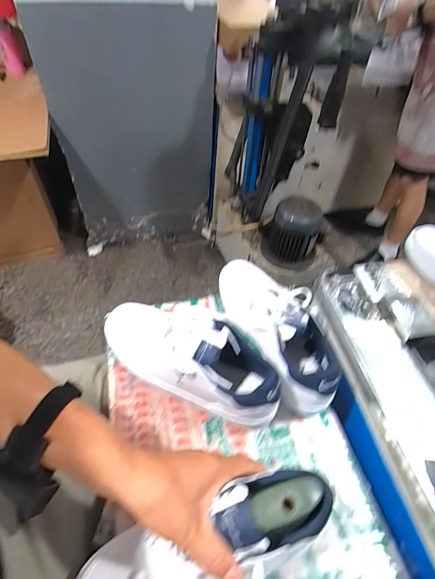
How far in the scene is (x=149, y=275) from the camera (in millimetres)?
1580

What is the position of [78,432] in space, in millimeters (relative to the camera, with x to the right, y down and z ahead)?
(-128, 132, 308)

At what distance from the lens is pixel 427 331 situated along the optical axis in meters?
0.483

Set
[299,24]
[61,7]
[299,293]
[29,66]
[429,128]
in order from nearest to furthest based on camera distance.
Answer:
[299,293], [299,24], [61,7], [429,128], [29,66]

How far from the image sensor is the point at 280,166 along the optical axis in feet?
3.622

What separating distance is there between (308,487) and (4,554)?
0.312 meters

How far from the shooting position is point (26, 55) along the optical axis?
4.197 feet

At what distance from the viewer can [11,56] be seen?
134.2 centimetres

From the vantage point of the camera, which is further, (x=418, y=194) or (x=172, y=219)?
(x=172, y=219)

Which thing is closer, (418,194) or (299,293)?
(299,293)

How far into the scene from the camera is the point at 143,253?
1.627 m

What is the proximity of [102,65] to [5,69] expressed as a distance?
0.563m

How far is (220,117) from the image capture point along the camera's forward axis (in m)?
1.310

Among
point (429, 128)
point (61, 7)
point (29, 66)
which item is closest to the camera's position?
point (61, 7)

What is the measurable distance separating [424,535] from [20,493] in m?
0.432

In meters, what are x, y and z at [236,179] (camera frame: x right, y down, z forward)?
(0.072, -0.416, 1.259)

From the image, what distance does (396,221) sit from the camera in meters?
1.609

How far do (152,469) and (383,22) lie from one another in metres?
1.543

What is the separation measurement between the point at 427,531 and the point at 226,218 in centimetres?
129.9

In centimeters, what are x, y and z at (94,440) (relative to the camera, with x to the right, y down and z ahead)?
(-11.3, 14.0, 30.9)

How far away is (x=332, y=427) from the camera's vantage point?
1.576 feet

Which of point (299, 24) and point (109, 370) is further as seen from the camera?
point (299, 24)

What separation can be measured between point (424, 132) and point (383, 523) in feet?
4.334
